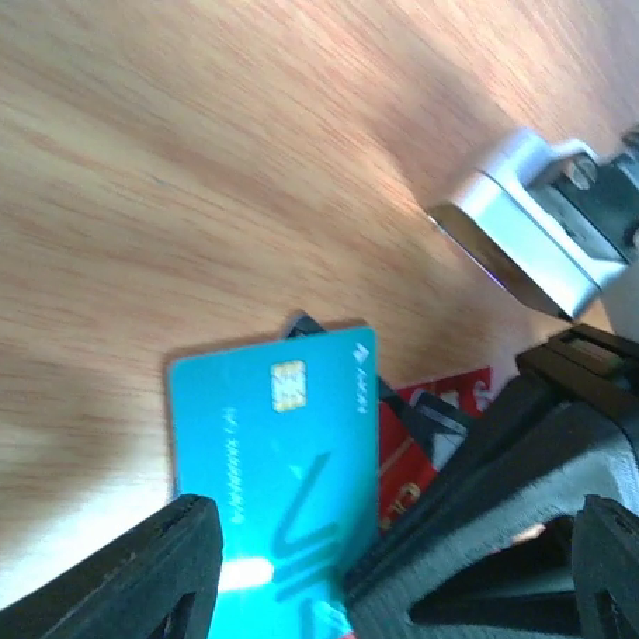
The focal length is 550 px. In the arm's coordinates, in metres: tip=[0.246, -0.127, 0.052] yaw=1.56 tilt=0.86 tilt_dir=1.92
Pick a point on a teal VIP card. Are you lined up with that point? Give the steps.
Teal VIP card: pixel (274, 422)
Spot straight below the gripper: (259, 457)
Error right in the picture: about 0.004 m
Error up in the picture: about 0.007 m
Picture right, in the arm's axes = (cos(yaw), sin(yaw)) = (cos(1.56), sin(1.56)) = (0.011, 1.000)
Picture up, in the arm's axes = (-sin(yaw), cos(yaw)) = (-1.000, 0.011)
Move = error right * picture right + error up * picture up = 0.004 * (0.011, 1.000) + 0.007 * (-1.000, 0.011) = (-0.007, 0.004) m
Goal = tip + move = (0.246, -0.127) + (-0.007, 0.004) = (0.239, -0.123) m
Length of the move = sqrt((-0.007)^2 + 0.004^2) = 0.008 m
Lined up (within 0.02 m)? 0.008 < 0.02, so yes
